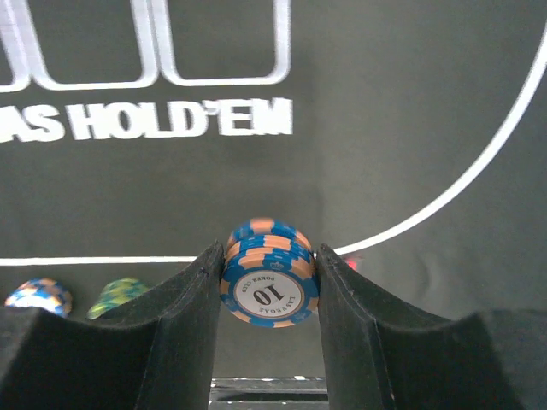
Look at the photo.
how far is the point at (288, 126) from the point at (339, 196) in real life
A rough figure will do. -> 0.06 m.
Depth reading at the point at (288, 126)? A rough figure will do. -> 0.21 m.
Can you tell me whether the point at (361, 213) or the point at (150, 102) is closer to the camera? -> The point at (150, 102).
In this picture, how far from the camera is the point at (339, 196)? A rough figure will do. -> 0.23 m.
What is the depth value of the point at (388, 237)? A rough figure will do. -> 0.25 m.
Distance from camera to the point at (353, 75): does it exceed 0.09 m? -> Yes.
